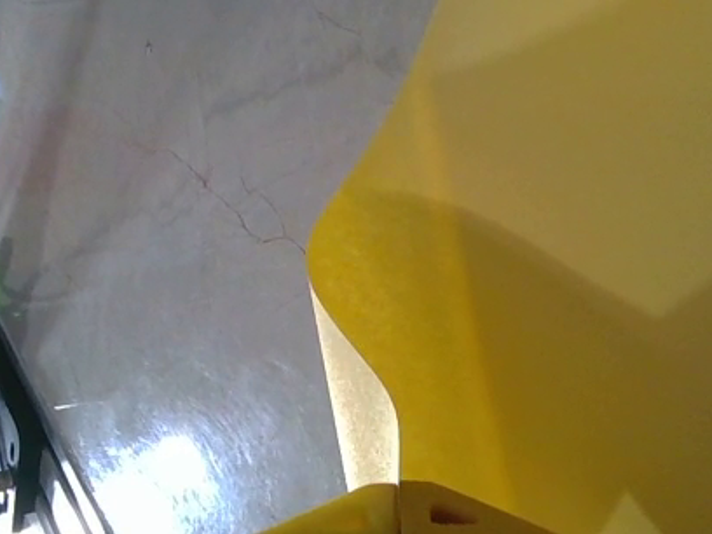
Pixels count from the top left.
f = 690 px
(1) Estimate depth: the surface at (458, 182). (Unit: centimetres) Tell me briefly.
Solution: It's roughly 12.3 cm from the lens.
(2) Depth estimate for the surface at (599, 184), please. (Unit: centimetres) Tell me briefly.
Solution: Somewhere near 10.2 cm.
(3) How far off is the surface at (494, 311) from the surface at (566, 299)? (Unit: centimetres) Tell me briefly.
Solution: Straight line: 1.4 cm.
